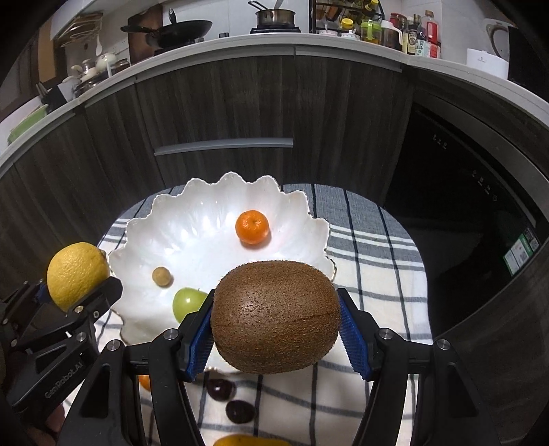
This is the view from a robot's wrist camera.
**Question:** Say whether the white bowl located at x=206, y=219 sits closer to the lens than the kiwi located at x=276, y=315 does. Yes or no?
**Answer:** No.

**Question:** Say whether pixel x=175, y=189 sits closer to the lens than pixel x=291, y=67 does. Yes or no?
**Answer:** Yes.

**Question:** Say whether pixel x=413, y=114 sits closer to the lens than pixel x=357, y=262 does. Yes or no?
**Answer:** No.

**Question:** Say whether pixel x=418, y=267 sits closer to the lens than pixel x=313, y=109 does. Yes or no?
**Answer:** Yes.

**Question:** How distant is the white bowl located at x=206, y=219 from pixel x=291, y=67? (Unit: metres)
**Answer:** 0.556m.

